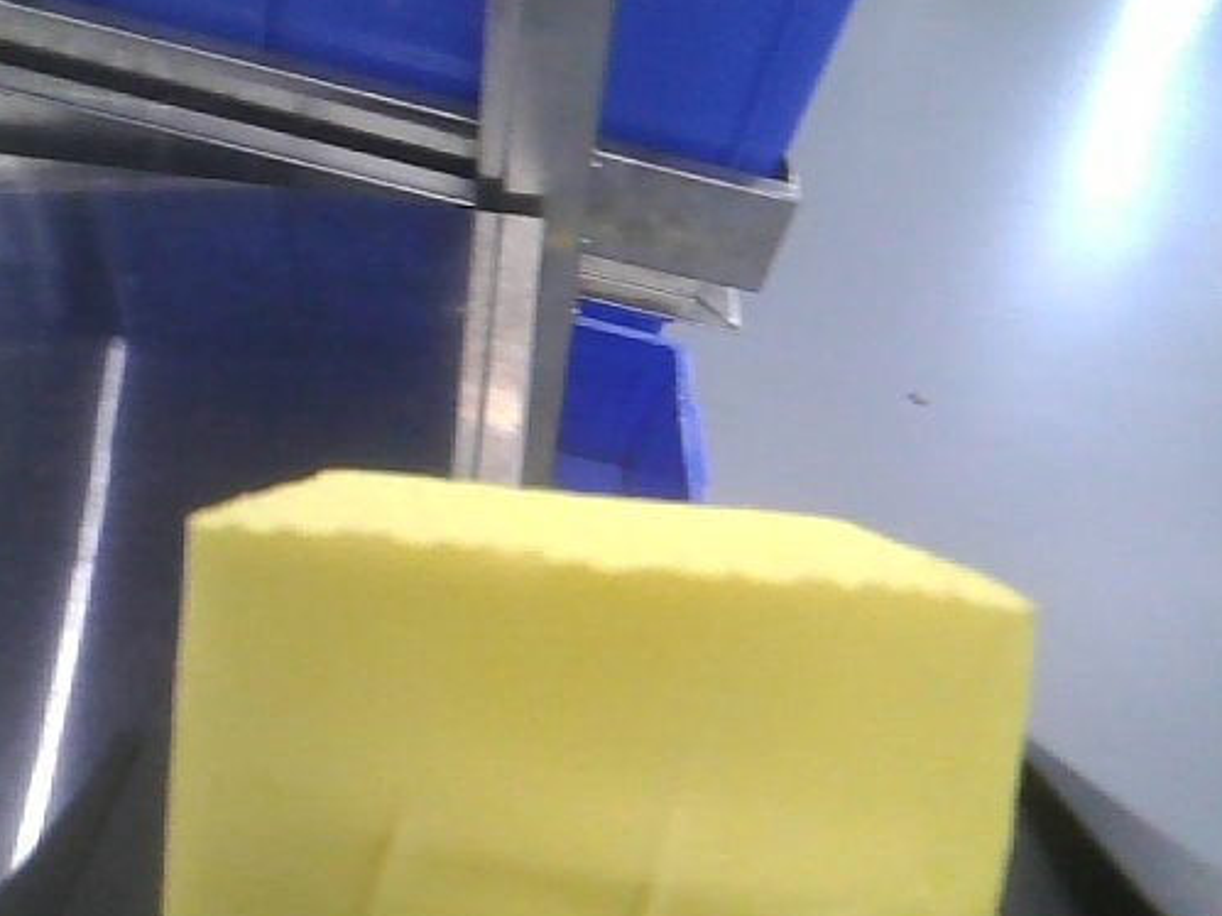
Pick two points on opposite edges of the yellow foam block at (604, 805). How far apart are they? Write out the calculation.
True size ≈ 5.4 cm
Edges: (169, 786), (1013, 823)
Size in pixels = √((1013 − 169)² + (823 − 786)²) = 845 px
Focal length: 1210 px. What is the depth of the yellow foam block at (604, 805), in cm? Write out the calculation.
Depth = focal length × true size ÷ size in pixels = 1210 × 5.4 ÷ 845 = 7.7 cm
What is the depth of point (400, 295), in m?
0.583
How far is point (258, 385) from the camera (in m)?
0.513
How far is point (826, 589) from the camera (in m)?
0.073
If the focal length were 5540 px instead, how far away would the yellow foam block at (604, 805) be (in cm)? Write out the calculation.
Depth = focal length × true size ÷ size in pixels = 5540 × 5.4 ÷ 845 = 35.4 cm
